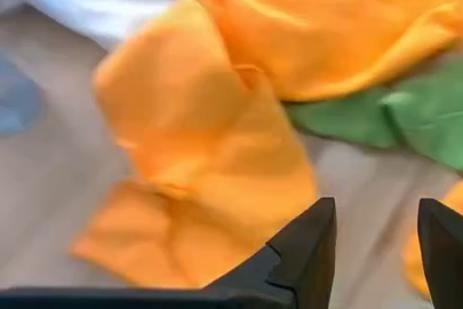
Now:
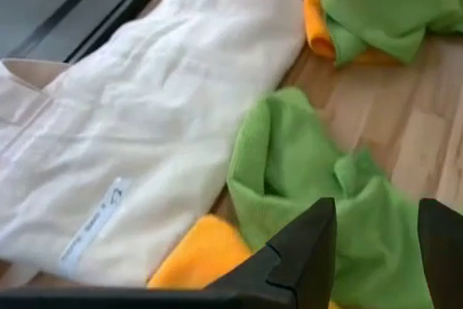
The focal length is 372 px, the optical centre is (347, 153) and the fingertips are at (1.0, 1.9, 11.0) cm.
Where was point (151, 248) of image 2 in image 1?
[134, 17]
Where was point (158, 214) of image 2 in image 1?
out of view
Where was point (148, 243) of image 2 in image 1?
[134, 11]
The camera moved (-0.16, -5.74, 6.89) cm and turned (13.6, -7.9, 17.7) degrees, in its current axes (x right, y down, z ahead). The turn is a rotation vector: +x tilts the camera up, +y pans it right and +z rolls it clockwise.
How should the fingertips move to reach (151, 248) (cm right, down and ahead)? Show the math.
In image 1: (134, 17)
Lens distortion: small
With the camera's turn undone = (134, 17) rotated by (-13.6, 7.9, -17.7) degrees = (188, 171)
Disparity in y = 171 - 248 = -77 px
Pixels from centre = 171 - 153 = 18 px
Depth = (focal length × move down - pixels from centre × move ahead) / disparity = (372 × (-5.74) - 18 × 6.89) / (-77) = (-2135.28 - 124.02) / (-77) = -2259.3 / (-77) = 29.3 cm
Right of the camera ≈ -15.6 cm
Down from the camera ≈ 7.6 cm
Offset = (right, down, depth) - fingertips = (-15.6, 7.6, 29.3) - (1.0, 1.9, 11.0) = (-16.6, 5.7, 18.3) cm
Is that point where the fingertips would close? no
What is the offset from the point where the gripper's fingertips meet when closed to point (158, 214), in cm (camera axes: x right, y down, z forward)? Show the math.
In image 1: out of view, so can't triangulate
Depth by eye ≈ 30.0 cm
Right of the camera ≈ -15.4 cm
Down from the camera ≈ 5.0 cm
Offset = (right, down, depth) - fingertips = (-15.4, 5.0, 30.0) - (1.0, 1.9, 11.0) = (-16.4, 3.1, 19.0) cm
Is that point where the fingertips would close? no
